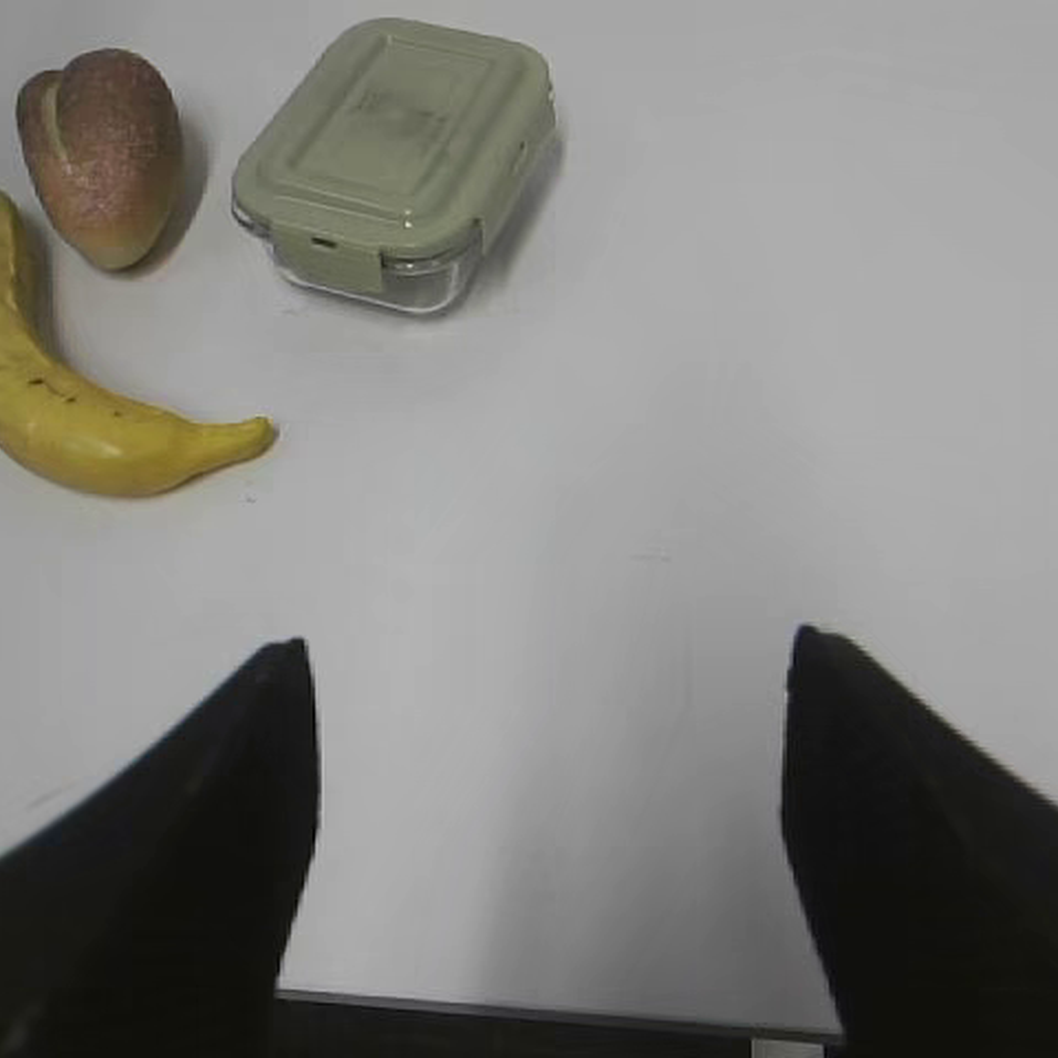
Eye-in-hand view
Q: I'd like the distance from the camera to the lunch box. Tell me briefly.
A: Close to 43.1cm.
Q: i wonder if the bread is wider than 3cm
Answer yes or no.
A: yes
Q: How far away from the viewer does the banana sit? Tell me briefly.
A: About 39.1cm.
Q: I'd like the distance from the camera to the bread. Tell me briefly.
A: Its depth is about 44.1cm.
